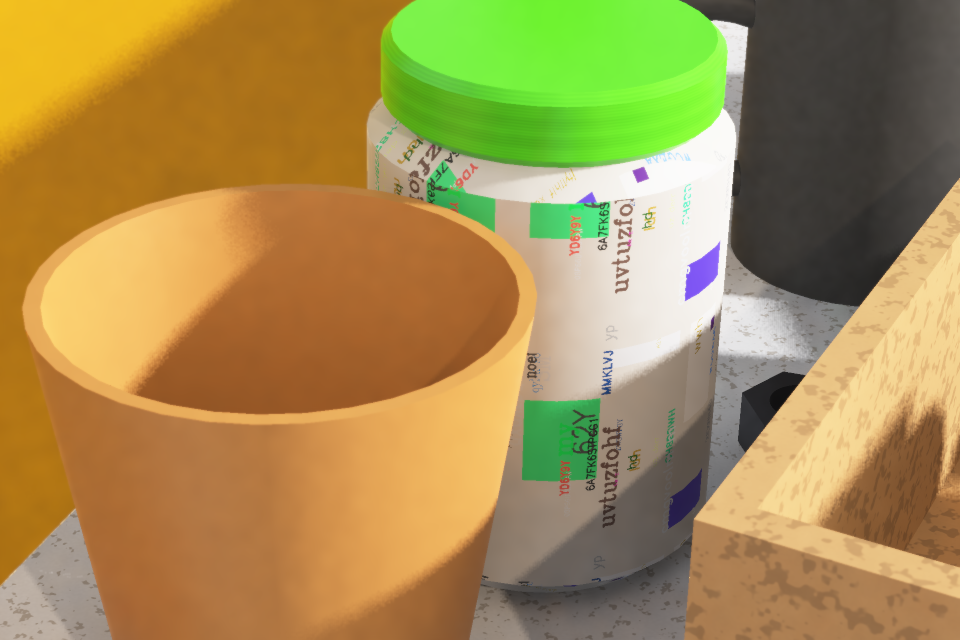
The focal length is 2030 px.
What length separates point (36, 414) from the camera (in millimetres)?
1086

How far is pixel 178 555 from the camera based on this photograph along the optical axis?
331mm

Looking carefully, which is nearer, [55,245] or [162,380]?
[162,380]

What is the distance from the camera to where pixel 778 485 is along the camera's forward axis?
32.8cm

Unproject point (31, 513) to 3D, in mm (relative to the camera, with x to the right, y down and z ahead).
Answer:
(-244, 105, 1100)

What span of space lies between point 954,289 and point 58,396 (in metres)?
0.188

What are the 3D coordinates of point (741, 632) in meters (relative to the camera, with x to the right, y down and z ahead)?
(0.042, 0.050, 0.322)

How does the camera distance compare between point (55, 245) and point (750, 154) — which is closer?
point (750, 154)

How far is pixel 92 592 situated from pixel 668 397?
12.7 cm

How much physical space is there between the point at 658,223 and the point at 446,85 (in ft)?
0.157

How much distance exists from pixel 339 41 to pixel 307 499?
3.594ft

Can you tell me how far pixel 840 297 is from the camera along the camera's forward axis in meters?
0.539

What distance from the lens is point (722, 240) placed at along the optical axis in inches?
15.95

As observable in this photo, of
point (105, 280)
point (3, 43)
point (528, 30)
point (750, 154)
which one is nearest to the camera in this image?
point (105, 280)

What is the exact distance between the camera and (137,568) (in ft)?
1.113

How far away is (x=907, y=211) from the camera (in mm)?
525

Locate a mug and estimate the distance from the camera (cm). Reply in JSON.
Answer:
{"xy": [841, 136], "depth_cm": 51.8}

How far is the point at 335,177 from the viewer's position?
4.689 ft
